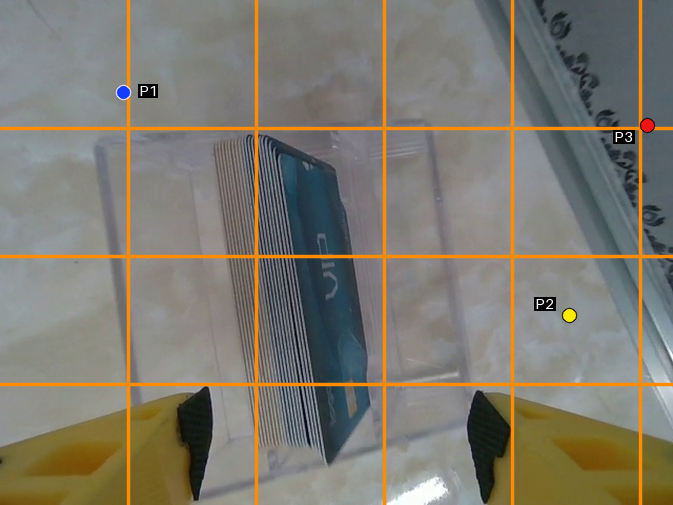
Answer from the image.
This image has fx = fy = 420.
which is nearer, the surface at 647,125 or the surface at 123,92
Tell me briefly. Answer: That's the surface at 123,92.
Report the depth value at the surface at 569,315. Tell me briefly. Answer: About 18.9 cm.
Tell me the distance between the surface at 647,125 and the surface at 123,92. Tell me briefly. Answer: 24.9 cm
